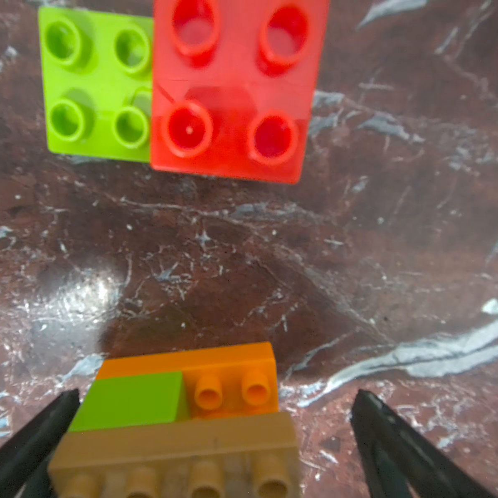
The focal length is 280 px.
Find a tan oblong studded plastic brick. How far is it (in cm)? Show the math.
Location: (230, 458)
Endpoints: (53, 455), (298, 455)
Apparent size = 298 - 53 = 245 px
True size ≈ 6.1 cm
Distance from the camera = focal length × true size / apparent size = 280 × 6.1 / 245 = 7.0 cm
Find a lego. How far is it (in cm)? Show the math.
Location: (236, 50)
Endpoints: (153, 88), (313, 91)
Apparent size = √((313 - 153)² + (91 - 88)²) = 160 px
True size ≈ 3.1 cm
Distance from the camera = focal length × true size / apparent size = 280 × 3.1 / 160 = 5.4 cm
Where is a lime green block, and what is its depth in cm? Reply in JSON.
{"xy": [94, 45], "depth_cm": 6.9}
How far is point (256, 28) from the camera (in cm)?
5.1
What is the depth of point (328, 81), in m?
0.080
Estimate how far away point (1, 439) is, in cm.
12.0
